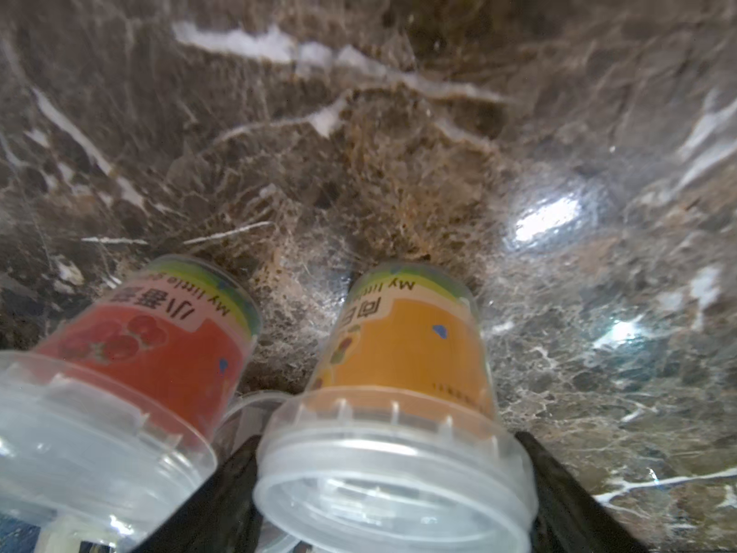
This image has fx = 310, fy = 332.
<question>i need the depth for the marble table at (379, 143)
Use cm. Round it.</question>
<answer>9cm.</answer>
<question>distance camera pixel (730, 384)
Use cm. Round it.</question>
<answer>11cm.</answer>
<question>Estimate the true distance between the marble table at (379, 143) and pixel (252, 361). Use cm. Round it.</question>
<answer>13cm.</answer>
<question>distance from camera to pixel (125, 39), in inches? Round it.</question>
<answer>3in.</answer>
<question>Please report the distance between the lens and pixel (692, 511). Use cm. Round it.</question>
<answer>18cm.</answer>
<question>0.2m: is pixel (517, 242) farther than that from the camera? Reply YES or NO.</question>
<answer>NO.</answer>
